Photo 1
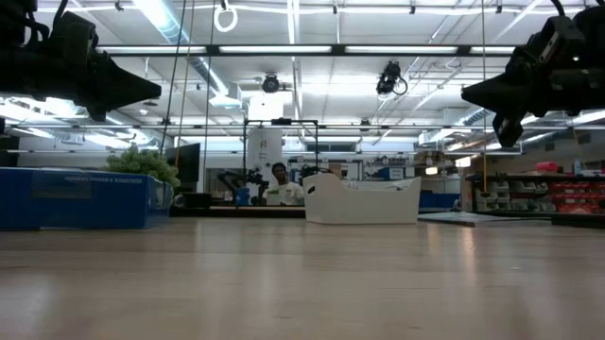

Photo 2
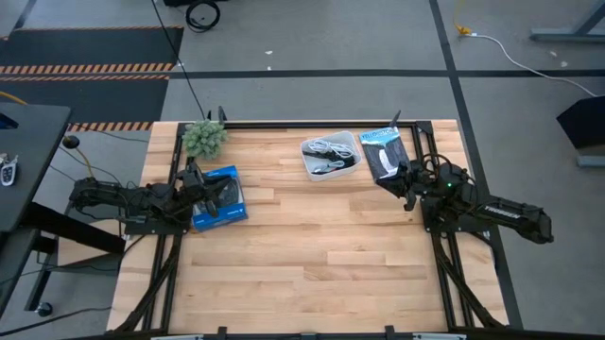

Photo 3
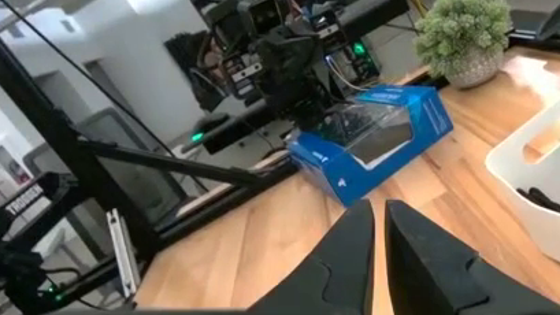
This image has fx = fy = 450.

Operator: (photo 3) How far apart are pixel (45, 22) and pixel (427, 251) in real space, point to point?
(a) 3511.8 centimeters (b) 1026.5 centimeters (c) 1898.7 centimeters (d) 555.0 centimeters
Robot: d
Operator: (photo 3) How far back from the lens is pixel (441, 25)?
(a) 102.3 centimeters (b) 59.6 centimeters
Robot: b
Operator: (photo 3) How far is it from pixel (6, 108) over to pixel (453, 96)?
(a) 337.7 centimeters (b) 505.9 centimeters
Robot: b
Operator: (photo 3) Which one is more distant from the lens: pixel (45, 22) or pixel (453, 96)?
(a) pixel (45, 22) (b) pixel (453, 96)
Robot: a
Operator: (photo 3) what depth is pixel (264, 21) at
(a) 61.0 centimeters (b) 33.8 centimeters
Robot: a
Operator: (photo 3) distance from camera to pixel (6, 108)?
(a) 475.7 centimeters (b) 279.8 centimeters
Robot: a
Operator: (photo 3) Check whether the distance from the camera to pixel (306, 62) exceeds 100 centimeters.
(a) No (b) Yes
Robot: a
